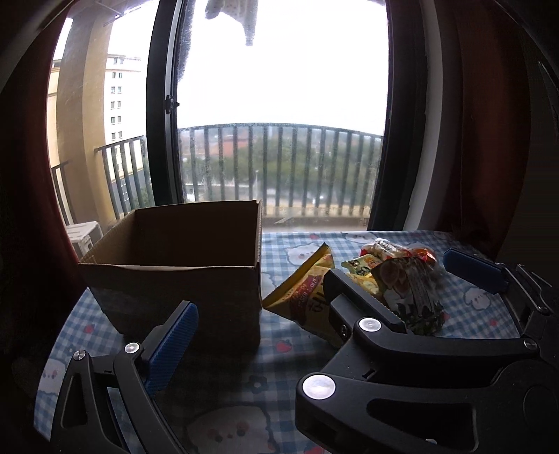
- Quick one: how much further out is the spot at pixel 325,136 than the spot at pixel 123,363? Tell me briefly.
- 59.6 centimeters farther.
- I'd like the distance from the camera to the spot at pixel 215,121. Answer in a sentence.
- The depth is 58.3 centimeters.
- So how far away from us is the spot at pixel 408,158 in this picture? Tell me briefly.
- Around 62.6 centimeters.
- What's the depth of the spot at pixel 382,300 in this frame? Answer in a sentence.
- It's about 29.4 centimeters away.
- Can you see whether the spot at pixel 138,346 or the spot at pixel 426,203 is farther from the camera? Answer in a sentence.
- The spot at pixel 426,203 is further.
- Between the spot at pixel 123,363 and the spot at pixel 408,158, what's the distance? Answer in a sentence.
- My estimate is 83.8 centimeters.
